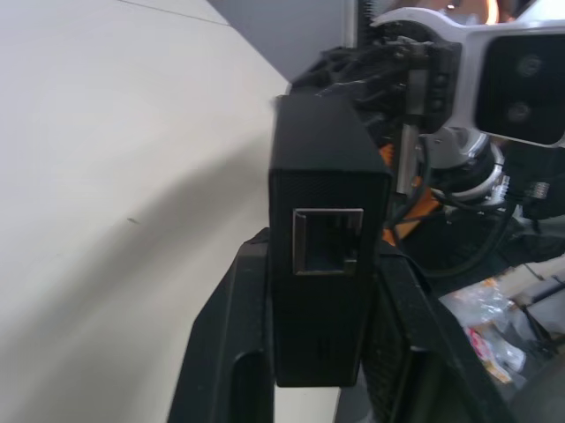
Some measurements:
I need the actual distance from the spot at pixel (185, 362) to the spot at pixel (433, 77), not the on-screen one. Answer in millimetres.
141 millimetres
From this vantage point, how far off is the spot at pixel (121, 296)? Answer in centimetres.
17 centimetres
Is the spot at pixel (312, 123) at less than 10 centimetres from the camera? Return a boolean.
true
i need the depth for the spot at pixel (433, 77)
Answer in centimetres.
14 centimetres
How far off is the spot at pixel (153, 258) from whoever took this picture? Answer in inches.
8 inches
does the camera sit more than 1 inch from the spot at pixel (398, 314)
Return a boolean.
true
